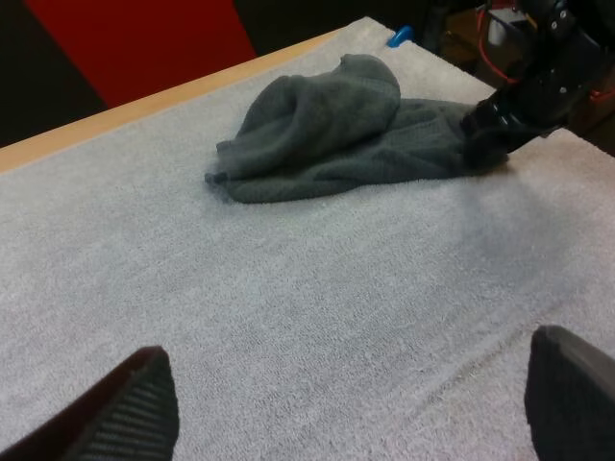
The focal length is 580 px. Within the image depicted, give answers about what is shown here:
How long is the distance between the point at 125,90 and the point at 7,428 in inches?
27.10

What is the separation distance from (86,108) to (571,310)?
2.529 ft

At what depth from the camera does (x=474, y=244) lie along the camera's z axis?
51.9 centimetres

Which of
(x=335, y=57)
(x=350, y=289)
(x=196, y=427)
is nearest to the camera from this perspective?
(x=196, y=427)

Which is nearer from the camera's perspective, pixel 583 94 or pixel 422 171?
pixel 583 94

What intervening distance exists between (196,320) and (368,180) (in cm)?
21.3

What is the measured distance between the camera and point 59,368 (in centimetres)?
41.8

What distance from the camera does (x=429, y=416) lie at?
1.343ft

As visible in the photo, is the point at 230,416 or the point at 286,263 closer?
the point at 230,416

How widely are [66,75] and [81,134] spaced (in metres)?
0.338

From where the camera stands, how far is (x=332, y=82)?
560mm

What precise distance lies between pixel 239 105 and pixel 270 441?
0.377 m

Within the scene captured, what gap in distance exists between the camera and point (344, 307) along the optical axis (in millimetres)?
466

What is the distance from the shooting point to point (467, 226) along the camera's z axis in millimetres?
533

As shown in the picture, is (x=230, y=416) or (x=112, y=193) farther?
(x=112, y=193)

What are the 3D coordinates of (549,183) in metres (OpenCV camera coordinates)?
(0.225, -0.056, 0.577)

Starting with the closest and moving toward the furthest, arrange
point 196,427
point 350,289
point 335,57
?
point 196,427 → point 350,289 → point 335,57

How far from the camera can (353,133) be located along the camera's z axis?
0.569 meters

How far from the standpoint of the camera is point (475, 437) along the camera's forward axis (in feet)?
1.320

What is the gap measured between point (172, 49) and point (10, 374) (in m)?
0.697

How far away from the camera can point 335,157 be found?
56.5 cm

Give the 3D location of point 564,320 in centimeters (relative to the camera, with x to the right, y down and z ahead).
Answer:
(19.6, 6.4, 47.2)

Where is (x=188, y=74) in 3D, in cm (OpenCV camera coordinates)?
(-22.9, -29.2, 103.1)
